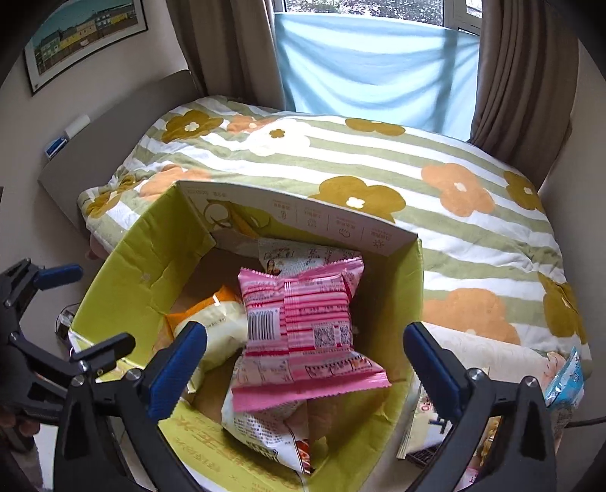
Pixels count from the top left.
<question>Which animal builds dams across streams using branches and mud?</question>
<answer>The beaver</answer>
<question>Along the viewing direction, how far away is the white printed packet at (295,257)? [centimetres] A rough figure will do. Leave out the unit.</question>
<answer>24</answer>
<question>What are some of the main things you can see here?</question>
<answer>Box, packets, bed, curtains, framed picture</answer>
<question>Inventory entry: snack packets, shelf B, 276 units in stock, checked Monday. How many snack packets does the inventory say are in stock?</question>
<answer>276 units</answer>
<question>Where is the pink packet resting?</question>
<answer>On other packets in the box</answer>
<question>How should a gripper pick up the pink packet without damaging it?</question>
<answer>Pinch it gently by a sealed edge so the contents aren't crushed.</answer>
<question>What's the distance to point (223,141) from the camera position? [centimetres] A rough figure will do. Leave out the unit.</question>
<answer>87</answer>
